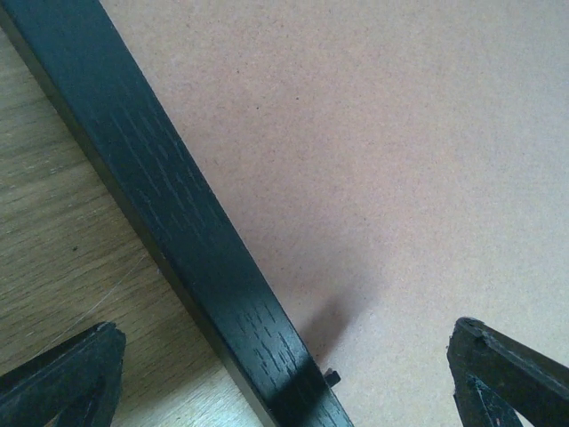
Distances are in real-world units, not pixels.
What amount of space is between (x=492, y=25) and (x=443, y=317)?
0.170 metres

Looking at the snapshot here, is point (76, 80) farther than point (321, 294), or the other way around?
point (321, 294)

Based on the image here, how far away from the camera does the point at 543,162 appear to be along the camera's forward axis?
0.697ft

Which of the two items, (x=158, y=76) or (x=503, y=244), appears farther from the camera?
(x=503, y=244)

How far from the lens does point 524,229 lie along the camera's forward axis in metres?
0.197

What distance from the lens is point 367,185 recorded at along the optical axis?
145 mm

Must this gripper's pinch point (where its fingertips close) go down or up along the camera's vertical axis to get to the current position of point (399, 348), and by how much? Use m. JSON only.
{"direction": "down", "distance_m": 0.021}

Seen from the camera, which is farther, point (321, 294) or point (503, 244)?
point (503, 244)

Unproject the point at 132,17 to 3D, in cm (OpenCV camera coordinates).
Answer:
(-4.7, -6.2, 10.8)

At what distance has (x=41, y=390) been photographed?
0.065 m

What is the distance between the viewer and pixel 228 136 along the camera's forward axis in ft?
0.391

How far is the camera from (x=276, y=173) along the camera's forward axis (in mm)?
126

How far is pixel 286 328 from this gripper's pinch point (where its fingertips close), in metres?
0.013

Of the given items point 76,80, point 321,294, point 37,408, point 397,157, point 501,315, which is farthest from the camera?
point 501,315

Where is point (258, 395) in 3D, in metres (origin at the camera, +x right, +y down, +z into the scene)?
(-0.007, 0.052, 0.102)

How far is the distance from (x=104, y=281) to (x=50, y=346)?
21mm

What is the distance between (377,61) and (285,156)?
68mm

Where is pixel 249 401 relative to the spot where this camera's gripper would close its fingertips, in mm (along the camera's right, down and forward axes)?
(-12, 25, 16)

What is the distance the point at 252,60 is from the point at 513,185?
0.162 m

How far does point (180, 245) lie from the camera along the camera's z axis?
0.311 ft

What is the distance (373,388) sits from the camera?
0.457ft

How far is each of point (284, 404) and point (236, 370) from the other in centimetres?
1.8

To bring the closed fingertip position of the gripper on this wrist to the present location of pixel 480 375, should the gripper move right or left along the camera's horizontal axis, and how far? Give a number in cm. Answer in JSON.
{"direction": "right", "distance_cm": 4.5}

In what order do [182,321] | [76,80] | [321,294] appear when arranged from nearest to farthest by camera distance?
[76,80]
[182,321]
[321,294]

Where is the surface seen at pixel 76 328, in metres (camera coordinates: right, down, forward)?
(-0.057, 0.031, 0.095)

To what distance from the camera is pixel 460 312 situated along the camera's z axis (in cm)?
16.6
